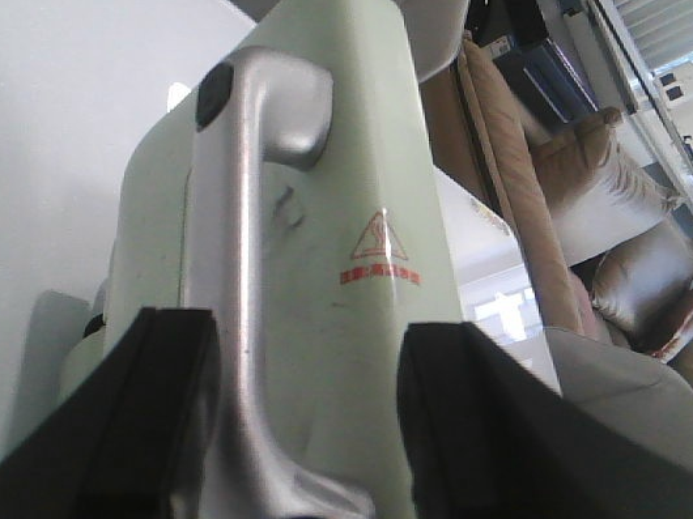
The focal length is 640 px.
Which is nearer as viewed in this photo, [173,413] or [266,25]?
[173,413]

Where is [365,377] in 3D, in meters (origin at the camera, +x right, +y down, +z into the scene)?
(0.005, 0.028, 0.158)

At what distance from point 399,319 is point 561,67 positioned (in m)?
2.06

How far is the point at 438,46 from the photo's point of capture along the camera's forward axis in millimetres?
1185

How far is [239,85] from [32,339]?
0.23 metres

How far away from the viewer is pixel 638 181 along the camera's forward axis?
2.04 metres

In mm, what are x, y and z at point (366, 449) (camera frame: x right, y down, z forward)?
(5, 43, 151)

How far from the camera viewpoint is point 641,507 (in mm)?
72

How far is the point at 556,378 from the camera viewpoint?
3.337ft

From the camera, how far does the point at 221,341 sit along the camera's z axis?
139 mm

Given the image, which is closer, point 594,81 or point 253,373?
point 253,373

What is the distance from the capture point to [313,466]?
0.16 metres

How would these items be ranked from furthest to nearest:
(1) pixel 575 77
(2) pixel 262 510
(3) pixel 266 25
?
1. (1) pixel 575 77
2. (3) pixel 266 25
3. (2) pixel 262 510

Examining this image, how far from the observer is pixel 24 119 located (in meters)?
0.38

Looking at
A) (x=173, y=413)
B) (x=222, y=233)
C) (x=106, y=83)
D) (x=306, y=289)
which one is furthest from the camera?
(x=106, y=83)

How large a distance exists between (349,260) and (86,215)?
0.893 feet

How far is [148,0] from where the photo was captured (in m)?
0.51

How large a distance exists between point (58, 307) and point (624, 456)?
33.6cm

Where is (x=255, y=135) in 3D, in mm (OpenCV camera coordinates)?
(-24, -33, 169)

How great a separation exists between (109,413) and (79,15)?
437 mm

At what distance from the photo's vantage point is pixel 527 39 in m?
1.89

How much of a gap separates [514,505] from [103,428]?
0.05 m

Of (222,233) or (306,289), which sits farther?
(306,289)
